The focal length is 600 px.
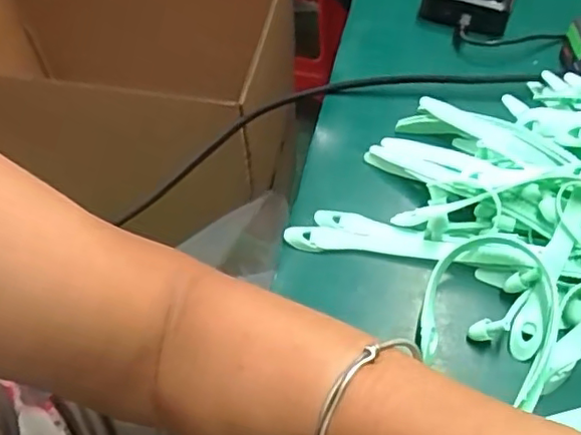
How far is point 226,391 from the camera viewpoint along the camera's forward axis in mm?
246

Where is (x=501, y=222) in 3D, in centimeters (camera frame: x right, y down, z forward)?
(12.7, 0.3, 34.8)

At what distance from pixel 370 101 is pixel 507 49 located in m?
0.12

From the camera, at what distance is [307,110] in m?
1.48

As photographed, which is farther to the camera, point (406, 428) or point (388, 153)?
point (388, 153)

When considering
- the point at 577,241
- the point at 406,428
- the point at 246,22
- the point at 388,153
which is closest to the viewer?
the point at 406,428

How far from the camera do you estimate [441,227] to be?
34.6cm

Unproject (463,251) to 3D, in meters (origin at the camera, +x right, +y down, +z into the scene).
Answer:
(0.100, 0.020, 0.337)

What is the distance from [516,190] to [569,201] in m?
0.03

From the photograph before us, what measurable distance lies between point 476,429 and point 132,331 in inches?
5.57

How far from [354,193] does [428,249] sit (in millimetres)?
63

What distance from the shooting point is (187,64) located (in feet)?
3.77

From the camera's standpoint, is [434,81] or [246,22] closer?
[434,81]

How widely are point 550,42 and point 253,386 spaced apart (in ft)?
1.25

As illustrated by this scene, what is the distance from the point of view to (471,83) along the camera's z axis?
1.431ft

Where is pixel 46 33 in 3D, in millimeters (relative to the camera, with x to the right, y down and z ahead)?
(-462, -351, 1244)

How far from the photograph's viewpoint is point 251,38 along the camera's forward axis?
1063 millimetres

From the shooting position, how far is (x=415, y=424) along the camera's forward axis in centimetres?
20.8

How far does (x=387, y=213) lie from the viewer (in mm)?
368

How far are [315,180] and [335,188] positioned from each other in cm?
1.5

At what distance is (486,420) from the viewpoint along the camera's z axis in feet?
0.66

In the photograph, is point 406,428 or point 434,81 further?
point 434,81

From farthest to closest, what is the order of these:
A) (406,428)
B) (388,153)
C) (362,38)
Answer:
(362,38)
(388,153)
(406,428)
